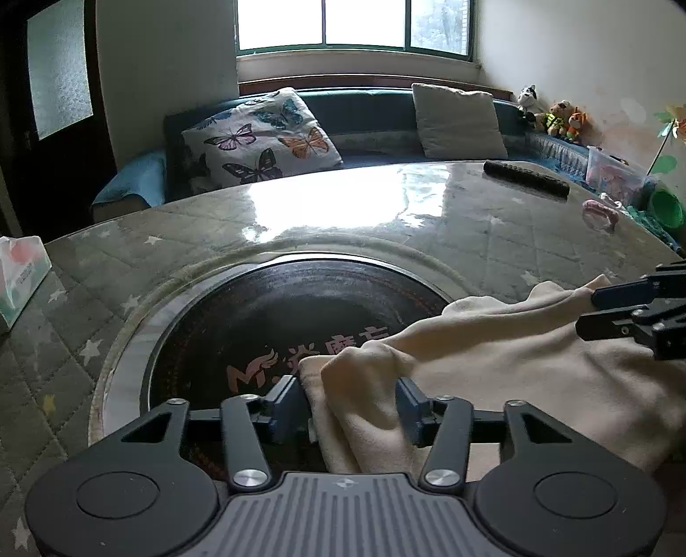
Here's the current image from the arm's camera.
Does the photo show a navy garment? no
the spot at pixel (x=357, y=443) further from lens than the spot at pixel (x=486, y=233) no
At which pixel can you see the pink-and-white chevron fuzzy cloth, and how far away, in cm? I can't spot any pink-and-white chevron fuzzy cloth.
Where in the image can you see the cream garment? (x=499, y=369)
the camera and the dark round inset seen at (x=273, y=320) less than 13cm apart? no
